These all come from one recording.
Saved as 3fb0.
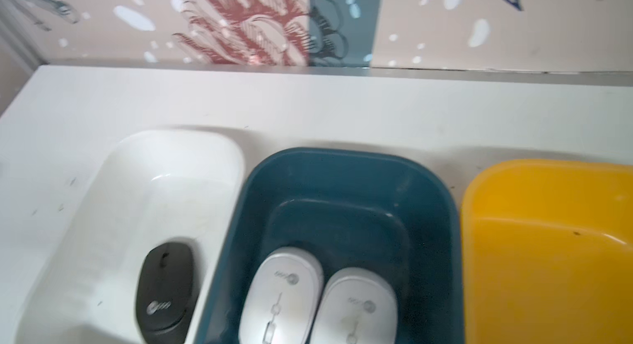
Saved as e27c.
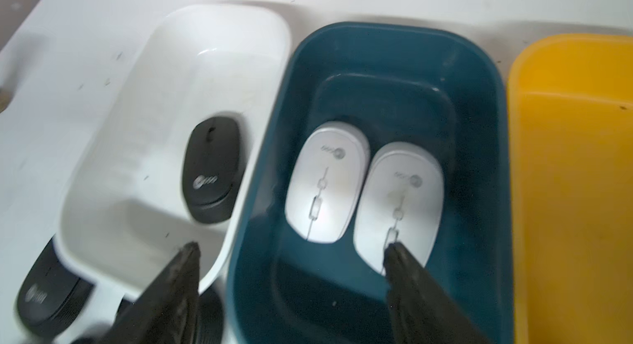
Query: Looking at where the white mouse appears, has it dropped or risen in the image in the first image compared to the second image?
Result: dropped
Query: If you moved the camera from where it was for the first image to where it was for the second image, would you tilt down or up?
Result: down
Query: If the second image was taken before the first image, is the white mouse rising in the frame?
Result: no
